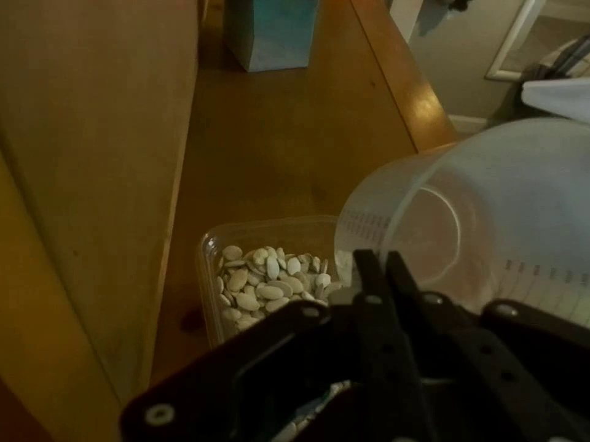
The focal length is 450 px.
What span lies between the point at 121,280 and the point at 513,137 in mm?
214

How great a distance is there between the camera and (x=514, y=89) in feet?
8.509

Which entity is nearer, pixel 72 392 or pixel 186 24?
pixel 72 392

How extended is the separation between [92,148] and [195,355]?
22.3 centimetres

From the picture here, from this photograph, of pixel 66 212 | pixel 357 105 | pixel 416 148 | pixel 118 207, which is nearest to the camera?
pixel 66 212

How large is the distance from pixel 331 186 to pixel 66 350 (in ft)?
1.331

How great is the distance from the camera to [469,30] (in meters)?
2.320

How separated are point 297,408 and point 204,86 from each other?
24.52 inches

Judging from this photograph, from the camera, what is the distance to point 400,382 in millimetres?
87

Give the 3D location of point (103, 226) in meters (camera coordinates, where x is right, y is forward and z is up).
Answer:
(-0.093, 0.219, -0.003)

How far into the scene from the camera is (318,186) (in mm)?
545

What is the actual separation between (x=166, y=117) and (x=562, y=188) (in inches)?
12.57

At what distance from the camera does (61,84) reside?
161 millimetres

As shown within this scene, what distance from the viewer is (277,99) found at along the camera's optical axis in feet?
2.221

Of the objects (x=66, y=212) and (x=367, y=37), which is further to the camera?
(x=367, y=37)

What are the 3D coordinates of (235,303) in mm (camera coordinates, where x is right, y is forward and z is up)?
(-48, 363, -67)

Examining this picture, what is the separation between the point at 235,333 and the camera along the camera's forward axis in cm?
34.4

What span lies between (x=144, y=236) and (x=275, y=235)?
0.120 meters

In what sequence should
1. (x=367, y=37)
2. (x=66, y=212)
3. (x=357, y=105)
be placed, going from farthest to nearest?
(x=367, y=37)
(x=357, y=105)
(x=66, y=212)

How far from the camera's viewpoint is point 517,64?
2510mm

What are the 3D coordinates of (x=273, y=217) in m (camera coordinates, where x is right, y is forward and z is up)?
(-0.023, 0.498, 0.004)

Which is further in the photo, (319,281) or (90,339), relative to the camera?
(319,281)

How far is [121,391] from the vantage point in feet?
0.855
